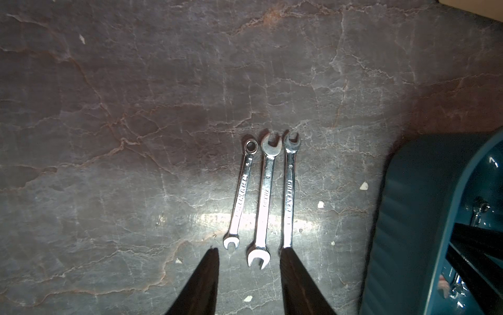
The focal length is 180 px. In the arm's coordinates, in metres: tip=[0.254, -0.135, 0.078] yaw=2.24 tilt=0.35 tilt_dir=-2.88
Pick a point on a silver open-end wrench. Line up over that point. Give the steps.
Silver open-end wrench: pixel (290, 146)
Going straight down, the gripper lands at: (239, 203)
Gap right in the image ≈ 0.046 m
Gap up in the image ≈ 0.049 m
Image right, in the arm's axes = (cos(yaw), sin(yaw)) = (cos(2.24), sin(2.24)) = (-0.620, 0.784)
Image up, in the arm's axes = (-sin(yaw), cos(yaw)) = (-0.784, -0.620)
Move = gap right · image right + gap up · image up = 0.046 · (-0.620, 0.784) + 0.049 · (-0.784, -0.620) = (-0.067, 0.006) m
New position = tip + move = (0.254, -0.135) + (-0.067, 0.006) = (0.187, -0.129) m
Length of the move = √((-0.067)² + 0.006²) = 0.067 m
Lined up already (within 0.02 m)? 0.067 ≥ 0.02, so no
